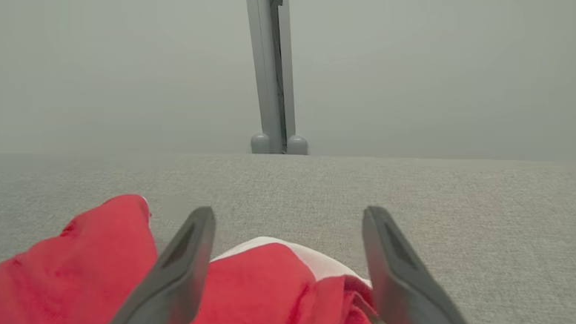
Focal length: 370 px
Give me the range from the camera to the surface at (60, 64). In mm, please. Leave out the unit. 718
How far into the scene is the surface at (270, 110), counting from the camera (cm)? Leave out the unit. 70.6
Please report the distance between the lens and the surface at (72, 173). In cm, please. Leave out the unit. 37.8
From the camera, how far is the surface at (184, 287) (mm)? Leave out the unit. 78
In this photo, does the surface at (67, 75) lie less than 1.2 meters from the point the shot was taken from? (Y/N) Y
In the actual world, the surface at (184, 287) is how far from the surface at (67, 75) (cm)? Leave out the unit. 79.7
